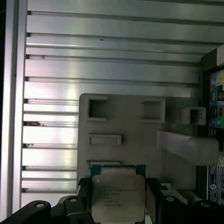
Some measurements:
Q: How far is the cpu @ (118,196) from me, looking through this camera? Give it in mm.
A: 140 millimetres
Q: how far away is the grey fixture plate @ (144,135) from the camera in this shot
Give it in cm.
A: 33.2 centimetres
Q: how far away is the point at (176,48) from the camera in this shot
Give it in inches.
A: 13.7 inches
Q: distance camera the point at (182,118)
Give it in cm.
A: 31.8 centimetres
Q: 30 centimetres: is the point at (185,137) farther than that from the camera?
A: nope
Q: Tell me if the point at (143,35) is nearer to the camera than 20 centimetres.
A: nope
